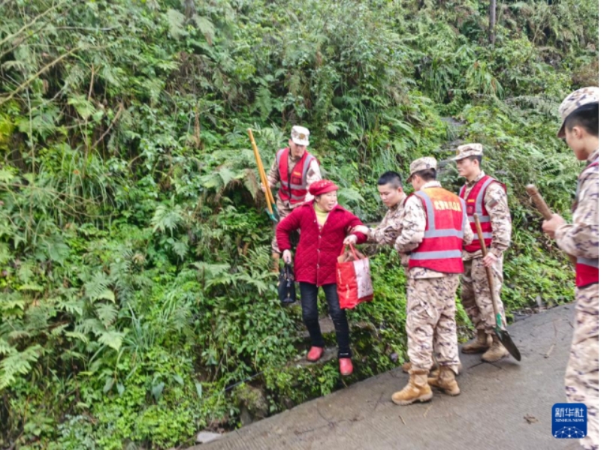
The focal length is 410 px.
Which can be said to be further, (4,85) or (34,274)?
(4,85)

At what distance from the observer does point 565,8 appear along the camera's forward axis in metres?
14.1

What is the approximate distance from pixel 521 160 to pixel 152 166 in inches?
277

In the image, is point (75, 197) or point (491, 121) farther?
point (491, 121)

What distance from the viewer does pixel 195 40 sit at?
7.85 metres

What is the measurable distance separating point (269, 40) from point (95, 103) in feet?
13.0

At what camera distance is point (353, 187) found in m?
6.89

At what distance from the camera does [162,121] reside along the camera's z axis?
6.64 meters

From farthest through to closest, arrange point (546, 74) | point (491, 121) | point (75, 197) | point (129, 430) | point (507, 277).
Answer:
1. point (546, 74)
2. point (491, 121)
3. point (507, 277)
4. point (75, 197)
5. point (129, 430)

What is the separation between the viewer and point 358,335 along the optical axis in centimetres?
478

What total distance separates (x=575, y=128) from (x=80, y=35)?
22.7 ft

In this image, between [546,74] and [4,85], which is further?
[546,74]

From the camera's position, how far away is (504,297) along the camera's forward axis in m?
6.12

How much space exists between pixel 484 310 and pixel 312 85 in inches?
207

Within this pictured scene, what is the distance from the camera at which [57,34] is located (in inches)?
245

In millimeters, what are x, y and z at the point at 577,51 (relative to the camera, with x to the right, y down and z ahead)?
(9576, -6016, 14086)

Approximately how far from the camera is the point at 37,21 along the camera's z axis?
6188mm

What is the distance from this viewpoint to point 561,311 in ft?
19.5

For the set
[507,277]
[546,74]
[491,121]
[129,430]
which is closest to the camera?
[129,430]

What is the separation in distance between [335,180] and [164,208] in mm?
2825

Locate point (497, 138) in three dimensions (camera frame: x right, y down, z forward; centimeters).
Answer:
(423, -186, 873)

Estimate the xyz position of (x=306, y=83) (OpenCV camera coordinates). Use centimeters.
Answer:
(11, -274, 788)

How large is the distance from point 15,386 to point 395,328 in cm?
413
